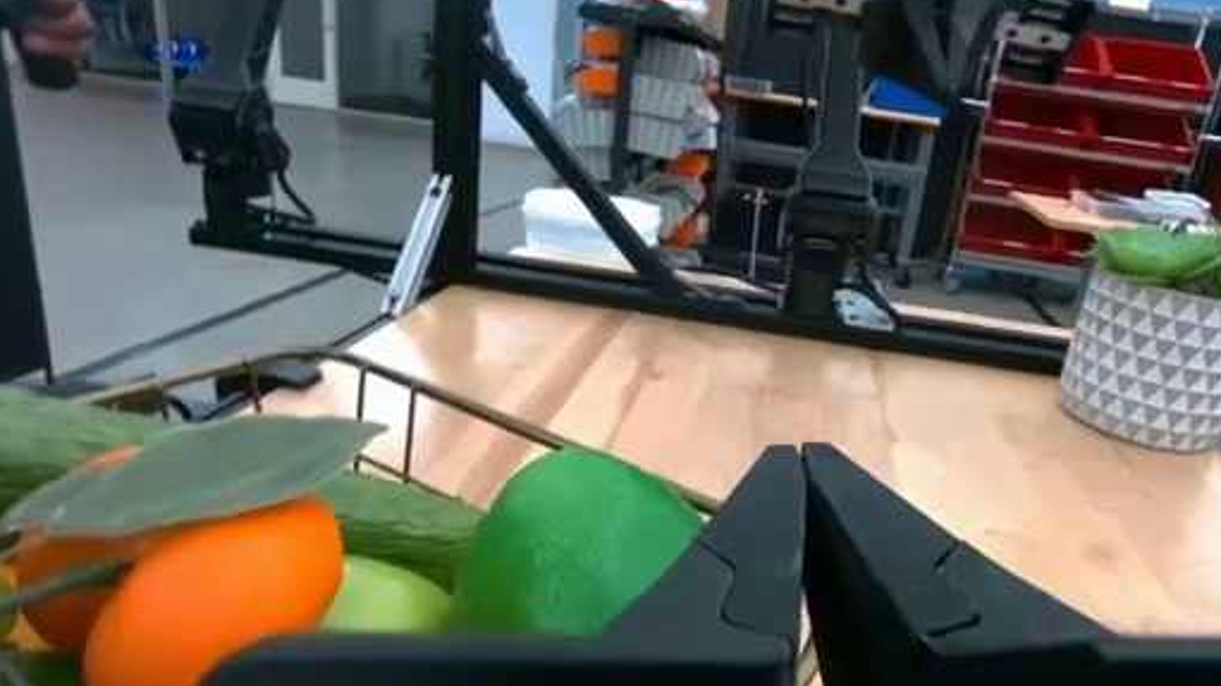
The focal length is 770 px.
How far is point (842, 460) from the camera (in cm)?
9.8
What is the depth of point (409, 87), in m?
5.294
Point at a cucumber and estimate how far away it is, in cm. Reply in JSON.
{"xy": [29, 433], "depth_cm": 17.9}
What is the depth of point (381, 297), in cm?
68.7
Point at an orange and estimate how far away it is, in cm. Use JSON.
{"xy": [230, 586], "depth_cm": 12.1}
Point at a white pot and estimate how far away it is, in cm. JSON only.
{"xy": [1164, 345], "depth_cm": 58.1}
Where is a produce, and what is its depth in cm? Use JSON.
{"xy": [586, 529], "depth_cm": 16.9}
